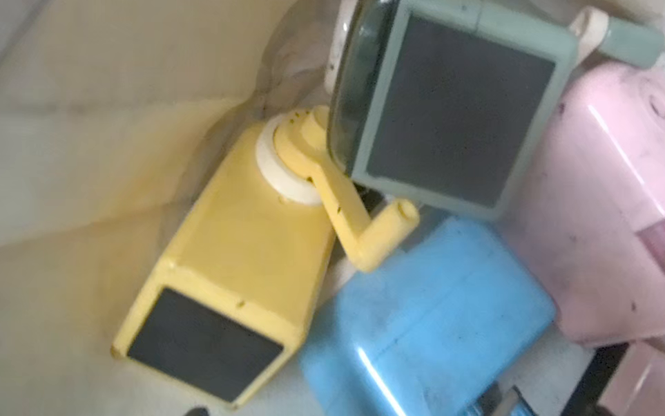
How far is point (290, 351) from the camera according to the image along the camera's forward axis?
0.14m

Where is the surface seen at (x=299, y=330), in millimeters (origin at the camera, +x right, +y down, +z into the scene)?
(-8, 32, 137)

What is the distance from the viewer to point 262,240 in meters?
0.15

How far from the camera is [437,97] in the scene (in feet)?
0.40

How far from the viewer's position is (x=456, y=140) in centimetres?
12.7

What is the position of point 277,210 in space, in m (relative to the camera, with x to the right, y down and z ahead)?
(-0.016, 0.000, 0.154)

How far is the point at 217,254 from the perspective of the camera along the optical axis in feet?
0.45

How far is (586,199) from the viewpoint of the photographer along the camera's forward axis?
0.460ft

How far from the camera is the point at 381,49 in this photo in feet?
0.38

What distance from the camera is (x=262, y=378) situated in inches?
5.90

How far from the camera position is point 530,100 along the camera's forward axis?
119mm
